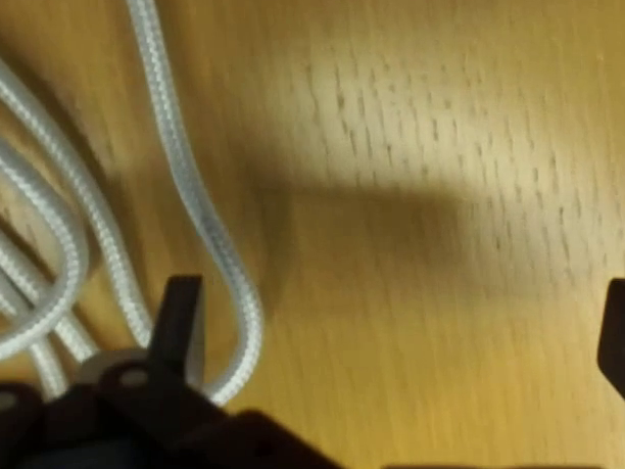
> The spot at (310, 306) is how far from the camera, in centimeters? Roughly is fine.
20 centimeters
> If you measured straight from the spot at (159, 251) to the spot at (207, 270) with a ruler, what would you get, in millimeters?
13 millimeters
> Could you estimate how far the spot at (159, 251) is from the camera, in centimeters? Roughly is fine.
19 centimeters
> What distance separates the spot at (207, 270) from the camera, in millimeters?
194 millimeters
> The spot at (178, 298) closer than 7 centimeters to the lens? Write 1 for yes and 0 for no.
0
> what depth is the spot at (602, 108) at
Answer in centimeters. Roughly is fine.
20 centimeters
